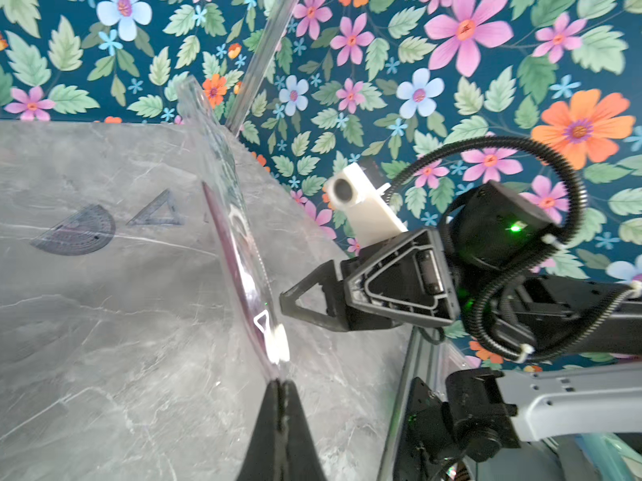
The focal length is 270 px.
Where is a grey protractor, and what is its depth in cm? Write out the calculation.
Pixel: (83, 234)
Edges: (65, 219), (86, 253)
Apparent size = √((86 - 65)² + (253 - 219)²) = 40 px
Physical size ≈ 5.5 cm
Depth = focal length × physical size / apparent size = 270 × 5.5 / 40 = 37.1 cm
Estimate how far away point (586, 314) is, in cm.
23.0
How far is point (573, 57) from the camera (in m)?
0.440
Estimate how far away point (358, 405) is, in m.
0.418
